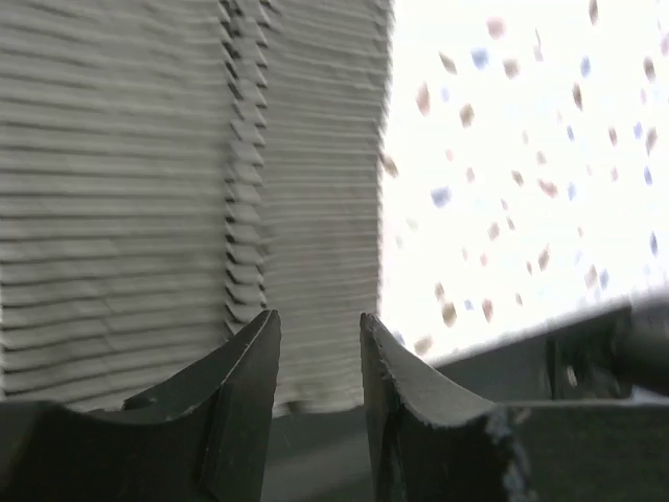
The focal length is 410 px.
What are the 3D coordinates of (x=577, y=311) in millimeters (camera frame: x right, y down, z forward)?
(223, 54, 382)

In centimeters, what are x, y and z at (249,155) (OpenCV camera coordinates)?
(-5.0, -5.4, 22.2)

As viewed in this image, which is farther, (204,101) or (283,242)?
(283,242)

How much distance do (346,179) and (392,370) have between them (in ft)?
0.578

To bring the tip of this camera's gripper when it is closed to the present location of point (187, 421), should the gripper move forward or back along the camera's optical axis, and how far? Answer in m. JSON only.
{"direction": "back", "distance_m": 0.090}

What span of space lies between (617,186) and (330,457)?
355 mm

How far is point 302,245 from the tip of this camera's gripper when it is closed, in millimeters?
102

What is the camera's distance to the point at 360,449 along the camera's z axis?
0.921 feet

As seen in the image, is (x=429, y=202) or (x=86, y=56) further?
(x=429, y=202)

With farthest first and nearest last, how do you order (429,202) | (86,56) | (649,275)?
(649,275) > (429,202) > (86,56)

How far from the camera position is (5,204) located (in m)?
0.177

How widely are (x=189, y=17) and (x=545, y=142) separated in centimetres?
27.6

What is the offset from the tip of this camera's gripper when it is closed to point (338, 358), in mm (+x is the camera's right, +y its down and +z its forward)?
(6, 43, 115)

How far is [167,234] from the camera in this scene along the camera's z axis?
8.23 inches

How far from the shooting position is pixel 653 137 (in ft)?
1.318

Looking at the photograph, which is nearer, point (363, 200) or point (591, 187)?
point (363, 200)

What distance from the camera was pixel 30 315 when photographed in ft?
0.612

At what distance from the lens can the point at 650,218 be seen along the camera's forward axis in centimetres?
41.9

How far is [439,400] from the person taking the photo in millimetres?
74

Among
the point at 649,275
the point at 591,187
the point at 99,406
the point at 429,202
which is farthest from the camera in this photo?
the point at 649,275

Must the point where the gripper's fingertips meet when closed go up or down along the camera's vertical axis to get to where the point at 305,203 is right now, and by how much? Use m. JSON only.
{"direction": "up", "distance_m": 0.055}

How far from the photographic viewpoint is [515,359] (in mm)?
346

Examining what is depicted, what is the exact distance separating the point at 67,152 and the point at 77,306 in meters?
0.073

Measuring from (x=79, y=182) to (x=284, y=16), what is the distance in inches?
5.35

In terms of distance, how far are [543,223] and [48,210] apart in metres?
0.343

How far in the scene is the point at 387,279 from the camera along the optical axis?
0.277 m

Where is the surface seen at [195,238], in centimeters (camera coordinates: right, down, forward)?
(-7.7, -0.8, 21.5)
